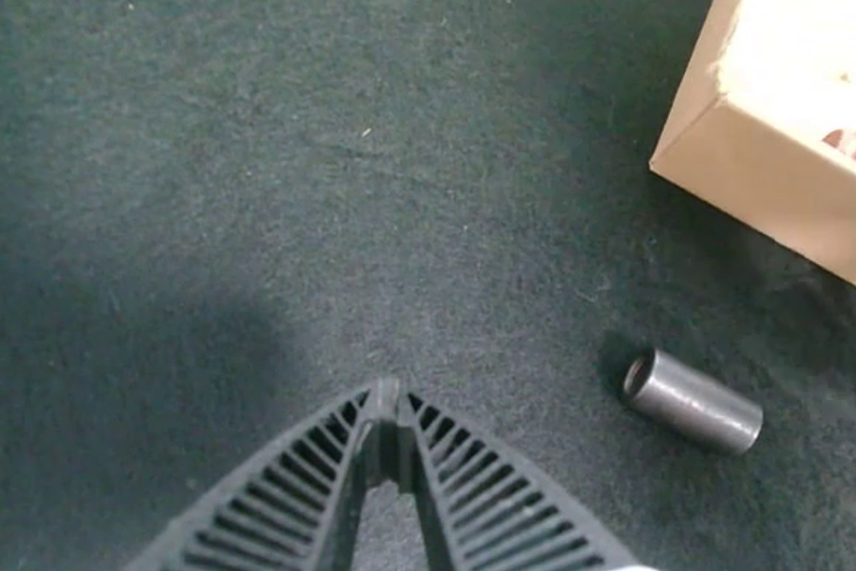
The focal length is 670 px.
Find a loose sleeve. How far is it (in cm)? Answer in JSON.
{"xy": [692, 403], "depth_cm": 16.5}
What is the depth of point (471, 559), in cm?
8.5
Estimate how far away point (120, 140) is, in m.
0.171
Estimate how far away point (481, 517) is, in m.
0.091
